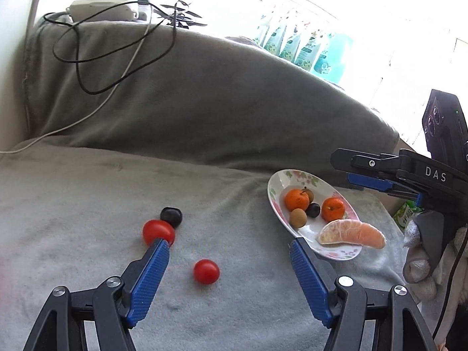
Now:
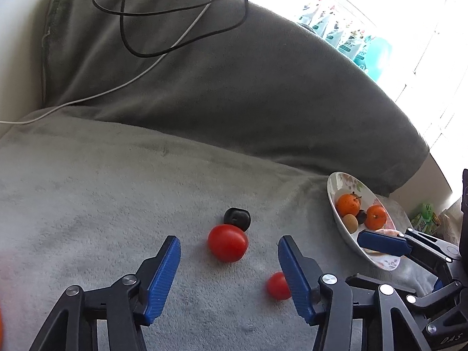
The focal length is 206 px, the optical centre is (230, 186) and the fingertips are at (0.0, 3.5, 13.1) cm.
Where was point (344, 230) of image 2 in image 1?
[283, 223]
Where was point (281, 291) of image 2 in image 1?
[205, 276]
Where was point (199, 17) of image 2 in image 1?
[137, 51]
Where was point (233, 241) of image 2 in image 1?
[160, 233]
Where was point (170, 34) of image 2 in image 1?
[117, 69]
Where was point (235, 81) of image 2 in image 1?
[174, 100]
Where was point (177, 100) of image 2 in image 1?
[129, 124]
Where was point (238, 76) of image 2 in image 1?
[176, 96]
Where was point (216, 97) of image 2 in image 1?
[161, 116]
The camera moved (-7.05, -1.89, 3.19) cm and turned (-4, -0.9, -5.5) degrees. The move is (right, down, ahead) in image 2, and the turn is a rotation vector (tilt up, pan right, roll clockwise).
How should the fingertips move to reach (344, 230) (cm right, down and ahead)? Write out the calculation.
Same point in image 1: (283, 223)
Lens distortion: too large to triangulate
Depth ≈ 21.0 cm
Right of the camera ≈ 13.4 cm
Down from the camera ≈ 5.1 cm
From the fingertips = (right, down, depth) - fingertips = (13.4, 5.1, 21.0) - (0.0, 3.5, 13.1) = (13.4, 1.6, 7.9) cm
Between the fingers? no
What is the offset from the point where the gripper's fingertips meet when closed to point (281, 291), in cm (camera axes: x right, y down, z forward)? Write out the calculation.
Same point in image 1: (205, 276)
Lens distortion: too large to triangulate
Depth ≈ 14.8 cm
Right of the camera ≈ 4.2 cm
Down from the camera ≈ 8.5 cm
From the fingertips = (right, down, depth) - fingertips = (4.2, 8.5, 14.8) - (0.0, 3.5, 13.1) = (4.2, 5.0, 1.7) cm
Between the fingers? no
